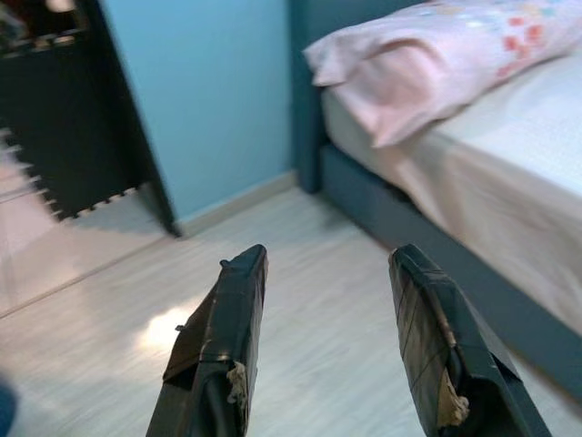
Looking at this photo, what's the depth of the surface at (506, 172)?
62.3 centimetres, roughly.
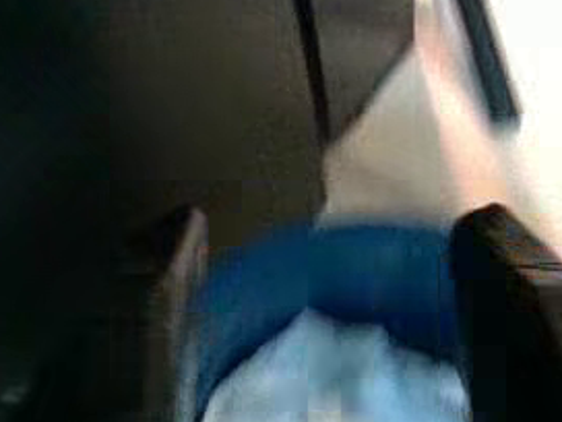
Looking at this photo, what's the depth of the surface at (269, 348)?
53.2 centimetres, roughly.
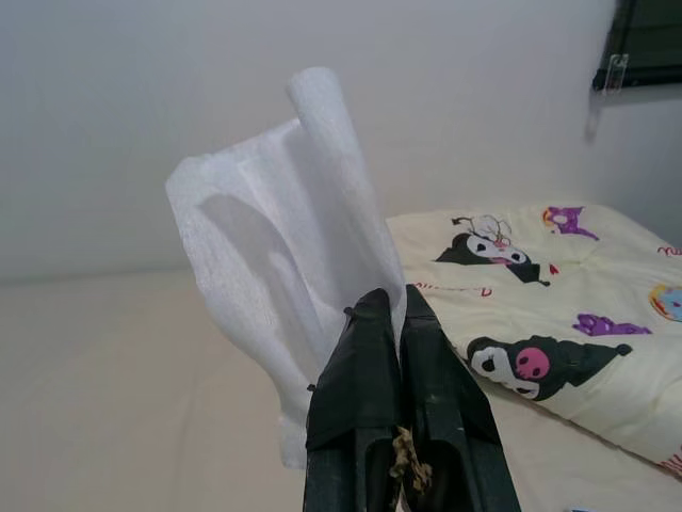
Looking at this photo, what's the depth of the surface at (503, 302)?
69.9 centimetres, roughly.
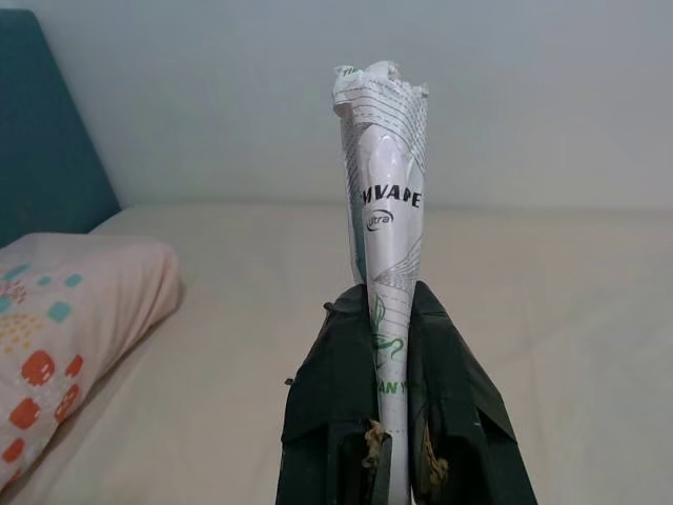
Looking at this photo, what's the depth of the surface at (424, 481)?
6.8 centimetres, roughly.
